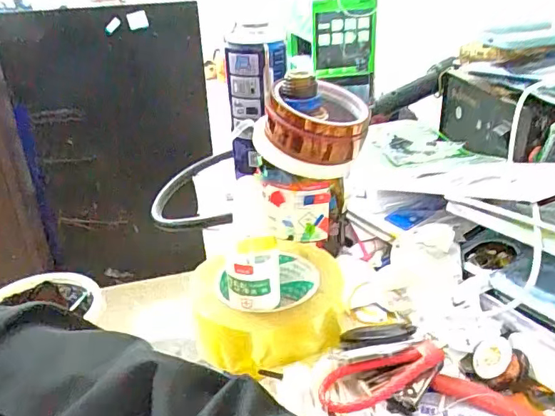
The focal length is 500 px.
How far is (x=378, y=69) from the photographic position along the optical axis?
7.191 ft

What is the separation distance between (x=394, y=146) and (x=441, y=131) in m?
0.09

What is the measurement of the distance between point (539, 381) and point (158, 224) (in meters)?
0.42

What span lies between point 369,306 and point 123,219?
1.039ft

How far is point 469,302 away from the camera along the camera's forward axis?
403mm

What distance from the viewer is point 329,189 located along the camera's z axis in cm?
45.1

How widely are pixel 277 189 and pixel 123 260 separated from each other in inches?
10.62

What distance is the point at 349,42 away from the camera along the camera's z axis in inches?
87.77

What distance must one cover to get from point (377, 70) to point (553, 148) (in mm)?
1774

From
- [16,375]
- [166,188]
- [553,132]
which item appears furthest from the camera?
[166,188]

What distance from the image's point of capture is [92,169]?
55.4cm

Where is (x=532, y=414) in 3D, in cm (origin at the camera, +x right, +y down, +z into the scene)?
(15.9, 12.9, 31.3)

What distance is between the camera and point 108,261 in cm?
63.0

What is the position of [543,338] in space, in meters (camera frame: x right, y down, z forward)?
(0.188, 0.092, 0.355)

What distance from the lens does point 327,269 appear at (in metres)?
0.40

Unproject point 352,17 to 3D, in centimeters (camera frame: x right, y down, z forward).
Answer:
(32.8, -83.1, 219.2)

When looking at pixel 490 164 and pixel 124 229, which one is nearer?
pixel 490 164

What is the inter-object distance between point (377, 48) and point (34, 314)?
6.893 feet

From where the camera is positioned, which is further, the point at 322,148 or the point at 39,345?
the point at 322,148

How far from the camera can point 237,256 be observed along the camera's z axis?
356mm

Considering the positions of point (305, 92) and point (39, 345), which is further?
point (305, 92)

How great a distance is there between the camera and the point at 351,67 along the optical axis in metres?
2.27

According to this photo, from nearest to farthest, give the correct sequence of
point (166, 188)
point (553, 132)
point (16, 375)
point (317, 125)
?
point (16, 375), point (317, 125), point (553, 132), point (166, 188)
